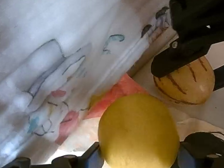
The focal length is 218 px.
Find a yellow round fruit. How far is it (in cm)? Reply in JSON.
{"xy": [139, 139], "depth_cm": 11.9}
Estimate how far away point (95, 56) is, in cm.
10.6
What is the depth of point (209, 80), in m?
0.172
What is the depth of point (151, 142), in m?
0.120
